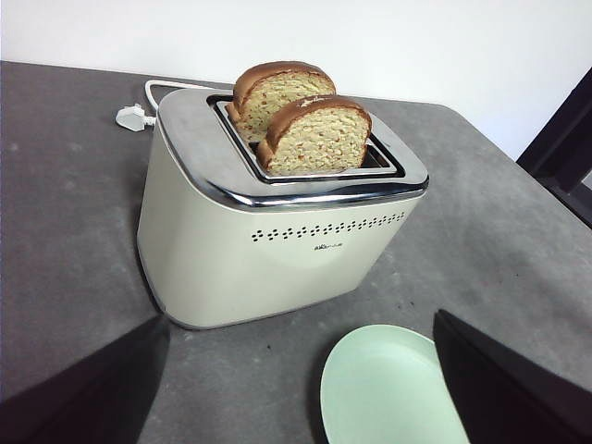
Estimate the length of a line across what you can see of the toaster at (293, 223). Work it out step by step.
Real span ≈ 24.6 cm
Opposite edges: (143, 198), (389, 240)
Apparent span = √((389 − 143)² + (240 − 198)²) = 250 px
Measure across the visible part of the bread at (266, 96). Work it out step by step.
Real span ≈ 8.9 cm
Opposite edges: (231, 119), (314, 67)
Apparent span = √((314 − 231)² + (119 − 67)²) = 98 px
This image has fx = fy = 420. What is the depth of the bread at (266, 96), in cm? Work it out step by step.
Depth = focal length × real span ÷ apparent span = 420 × 8.9 ÷ 98 = 38.1 cm
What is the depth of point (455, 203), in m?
0.80
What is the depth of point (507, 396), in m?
0.08
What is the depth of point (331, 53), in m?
0.88
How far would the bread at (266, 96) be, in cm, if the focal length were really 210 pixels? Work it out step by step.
Depth = focal length × real span ÷ apparent span = 210 × 8.9 ÷ 98 = 19.1 cm
